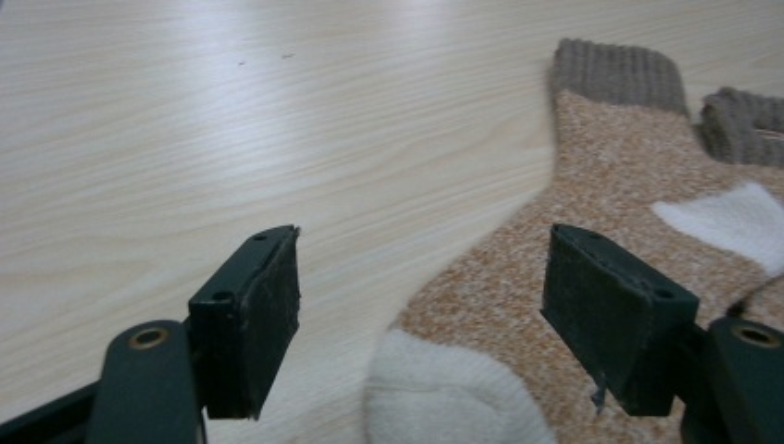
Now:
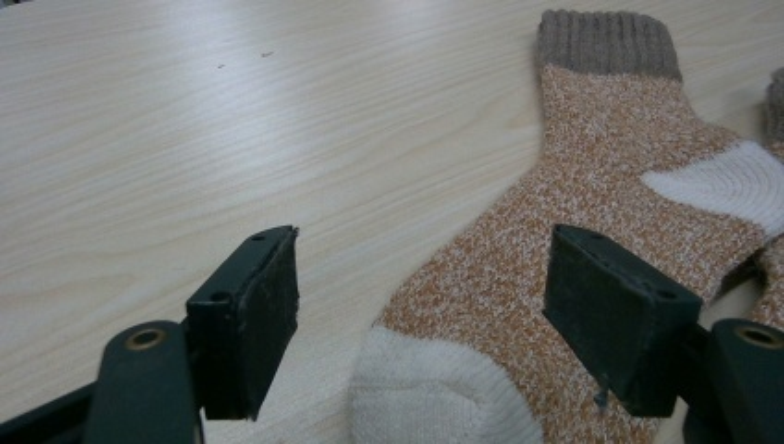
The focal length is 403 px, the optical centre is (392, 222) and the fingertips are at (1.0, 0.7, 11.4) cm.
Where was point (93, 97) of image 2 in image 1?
[111, 82]
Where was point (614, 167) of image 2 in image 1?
[626, 194]
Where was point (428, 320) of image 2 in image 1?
[445, 327]
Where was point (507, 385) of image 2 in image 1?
[524, 395]
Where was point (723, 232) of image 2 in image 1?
[728, 267]
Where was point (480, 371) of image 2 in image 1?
[498, 379]
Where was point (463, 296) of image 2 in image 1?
[480, 307]
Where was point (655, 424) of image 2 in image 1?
out of view
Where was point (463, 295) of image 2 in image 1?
[480, 305]
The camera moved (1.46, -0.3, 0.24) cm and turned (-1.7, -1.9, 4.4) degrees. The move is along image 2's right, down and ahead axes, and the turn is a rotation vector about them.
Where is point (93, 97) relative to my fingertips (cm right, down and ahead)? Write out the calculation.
Same point in image 1: (111, 82)
Lens distortion: small
Corrected for the turn = (111, 82) rotated by (1.7, 1.9, -4.4) degrees = (118, 93)
Disparity in x = 118 - 93 = 25 px
Pixels from centre = 118 - 392 = -274 px
Depth = (focal length * move right - pixels from centre * move ahead) / disparity = (403 * 1.46 - (-274) * 0.24) / 25 = (588.38 - (-65.76)) / 25 = 654.14 / 25 = 26.2 cm
Right of the camera: about -19.7 cm
Down from the camera: about -8.2 cm
From the fingertips = (right, down, depth) - fingertips = (-19.7, -8.2, 26.2) - (1.0, 0.7, 11.4) = (-20.7, -8.9, 14.8) cm
Would closing now pinch that exact spot? no
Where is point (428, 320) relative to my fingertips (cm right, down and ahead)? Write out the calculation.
Same point in image 1: (445, 327)
Lens distortion: small
Corrected for the turn = (445, 327) rotated by (1.7, 1.9, -4.4) degrees = (466, 310)
Disparity in x = 466 - 428 = 38 px
Pixels from centre = 466 - 392 = 74 px
Depth = (focal length * move right - pixels from centre * move ahead) / disparity = (403 * 1.46 - 74 * 0.24) / 38 = (588.38 - 17.76) / 38 = 570.62 / 38 = 15.0 cm
Right of the camera = (x - centre x) * depth / focal length = (428 - 392) * 15.0 / 403 = 1.3 cm
Down from the camera = (y - centre y) * depth / focal length = (320 - 222) * 15.0 / 403 = 3.6 cm
From the fingertips = (right, down, depth) - fingertips = (1.3, 3.6, 15.0) - (1.0, 0.7, 11.4) = (0.3, 2.9, 3.6) cm
Would closing now pinch that exact spot? no
